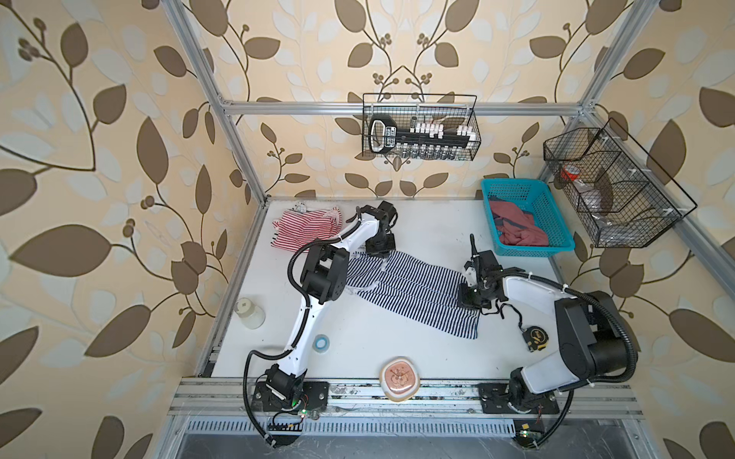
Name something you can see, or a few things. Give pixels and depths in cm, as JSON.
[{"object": "aluminium base rail", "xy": [440, 409], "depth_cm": 74.6}, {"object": "teal plastic laundry basket", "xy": [527, 220], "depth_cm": 113.3}, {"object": "pink round dish", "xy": [400, 379], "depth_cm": 76.1}, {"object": "pink red garment", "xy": [511, 234], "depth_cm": 105.8}]
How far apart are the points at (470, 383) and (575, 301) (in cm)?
44.5
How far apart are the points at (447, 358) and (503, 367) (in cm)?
15.6
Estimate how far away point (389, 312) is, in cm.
90.9
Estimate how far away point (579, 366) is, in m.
0.46
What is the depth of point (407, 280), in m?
0.98
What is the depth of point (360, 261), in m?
1.03
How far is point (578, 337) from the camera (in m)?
0.46
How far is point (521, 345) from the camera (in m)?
0.84
